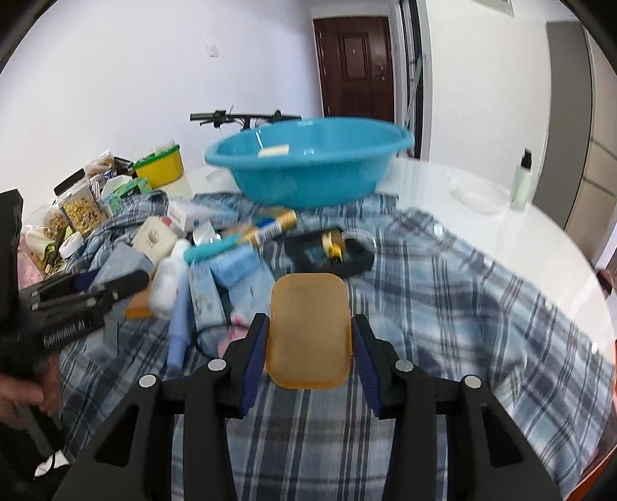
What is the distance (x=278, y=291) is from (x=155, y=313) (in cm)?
15.5

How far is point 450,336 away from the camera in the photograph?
0.536 ft

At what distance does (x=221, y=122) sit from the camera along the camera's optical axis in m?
0.810

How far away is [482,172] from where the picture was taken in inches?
49.69

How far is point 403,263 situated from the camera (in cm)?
23.0

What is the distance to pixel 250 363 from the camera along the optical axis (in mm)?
77

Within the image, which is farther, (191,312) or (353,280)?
(353,280)

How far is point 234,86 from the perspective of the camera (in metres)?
1.268

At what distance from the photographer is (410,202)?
0.334 m

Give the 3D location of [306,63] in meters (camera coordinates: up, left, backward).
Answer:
(2.529, 0.021, -2.506)

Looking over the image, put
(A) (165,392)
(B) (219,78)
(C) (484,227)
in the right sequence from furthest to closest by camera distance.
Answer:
(B) (219,78)
(C) (484,227)
(A) (165,392)

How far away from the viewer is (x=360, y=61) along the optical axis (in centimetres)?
284.7

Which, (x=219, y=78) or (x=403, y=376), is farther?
(x=219, y=78)

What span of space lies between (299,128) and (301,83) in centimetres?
263.1

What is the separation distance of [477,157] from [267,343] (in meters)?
1.724

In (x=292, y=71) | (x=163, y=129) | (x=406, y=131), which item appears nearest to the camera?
(x=406, y=131)

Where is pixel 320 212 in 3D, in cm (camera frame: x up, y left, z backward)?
(5.2, -1.7, -32.4)

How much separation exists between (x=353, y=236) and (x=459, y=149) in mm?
1502

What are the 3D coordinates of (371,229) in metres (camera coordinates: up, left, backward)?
(0.024, -0.072, -0.267)

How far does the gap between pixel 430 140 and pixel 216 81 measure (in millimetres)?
1360

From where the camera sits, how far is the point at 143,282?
0.157 meters

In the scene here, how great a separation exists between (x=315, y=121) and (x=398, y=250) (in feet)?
1.245

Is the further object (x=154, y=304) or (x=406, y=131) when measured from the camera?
(x=406, y=131)
